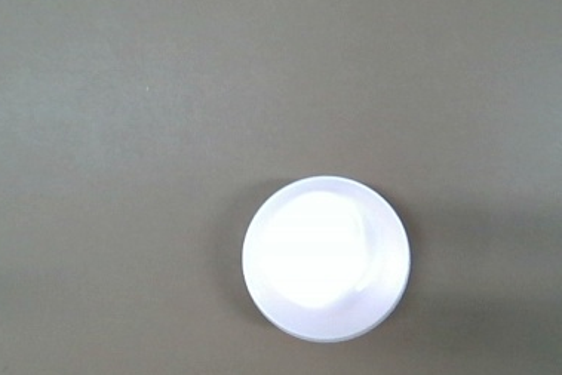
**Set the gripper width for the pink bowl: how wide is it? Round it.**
5 inches

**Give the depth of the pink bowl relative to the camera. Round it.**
18 inches

